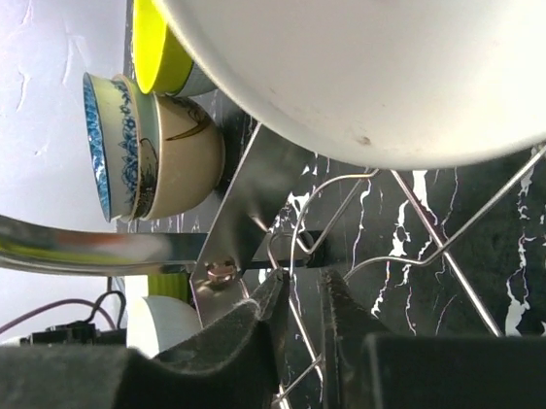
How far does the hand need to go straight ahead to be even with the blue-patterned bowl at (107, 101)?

18.0 centimetres.

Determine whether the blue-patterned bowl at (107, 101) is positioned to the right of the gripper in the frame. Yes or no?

No.

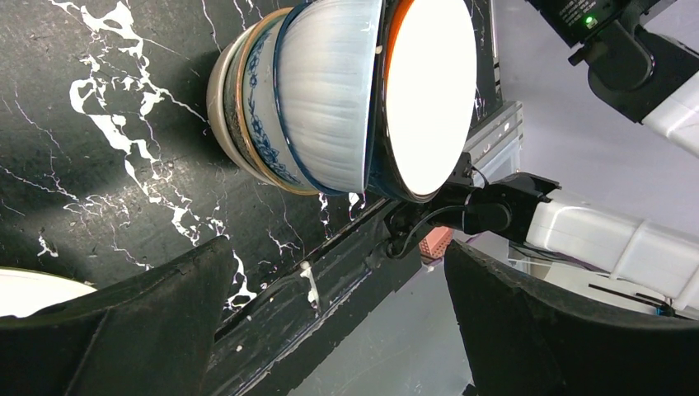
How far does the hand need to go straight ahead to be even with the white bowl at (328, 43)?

8.1 centimetres.

